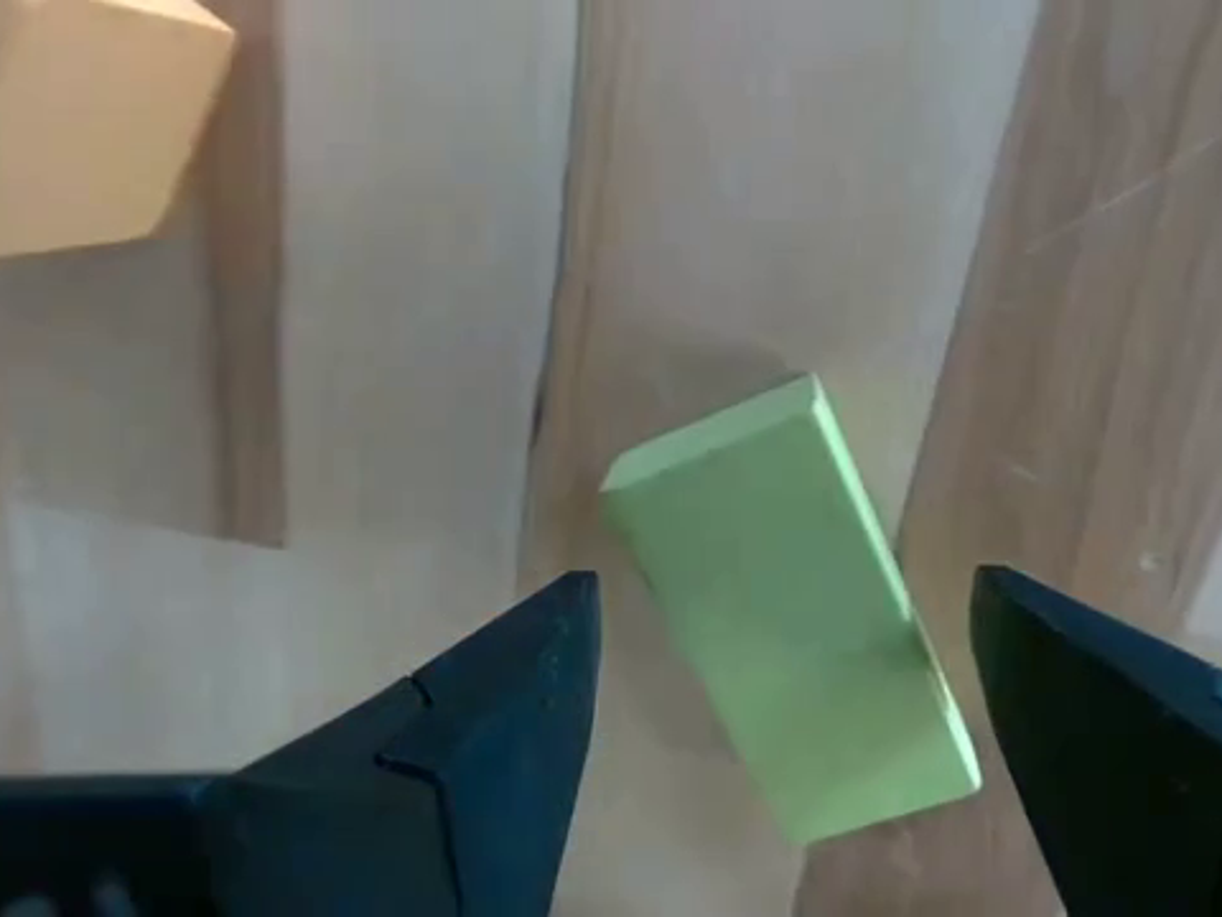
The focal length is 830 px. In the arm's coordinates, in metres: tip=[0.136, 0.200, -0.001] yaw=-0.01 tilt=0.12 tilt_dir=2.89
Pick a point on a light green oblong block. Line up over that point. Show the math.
Light green oblong block: at (793, 612)
Spot straight below the gripper: (794, 601)
Gap right in the image: about 0.000 m
Gap up in the image: about 0.001 m
Image right, in the arm's axes = (cos(yaw), sin(yaw)) = (cos(-0.01), sin(-0.01)) = (1.000, -0.010)
Image up, in the arm's axes = (-sin(yaw), cos(yaw)) = (0.010, 1.000)
Move = gap right * image right + gap up * image up = 0.000 * (1.000, -0.010) + 0.001 * (0.010, 1.000) = (0.000, 0.001) m
New position = tip + move = (0.136, 0.200) + (0.000, 0.001) = (0.136, 0.201) m
Distance to move = sqrt(0.000^2 + 0.001^2) = 0.001 m
Lined up before the move (within 0.02 m)? 0.001 < 0.02, so yes
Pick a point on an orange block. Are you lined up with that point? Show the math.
Orange block: at (52, 115)
Spot straight below the gripper: (794, 601)
Gap right in the image: about -0.078 m
Gap up in the image: about 0.059 m
Image right, in the arm's axes = (cos(yaw), sin(yaw)) = (cos(-0.01), sin(-0.01)) = (1.000, -0.010)
Image up, in the arm's axes = (-sin(yaw), cos(yaw)) = (0.010, 1.000)
Move = gap right * image right + gap up * image up = -0.078 * (1.000, -0.010) + 0.059 * (0.010, 1.000) = (-0.077, 0.060) m
New position = tip + move = (0.136, 0.200) + (-0.077, 0.060) = (0.059, 0.260) m
Distance to move = sqrt((-0.077)^2 + 0.060^2) = 0.098 m
Lined up (within 0.02 m)? 0.098 >= 0.02, so no
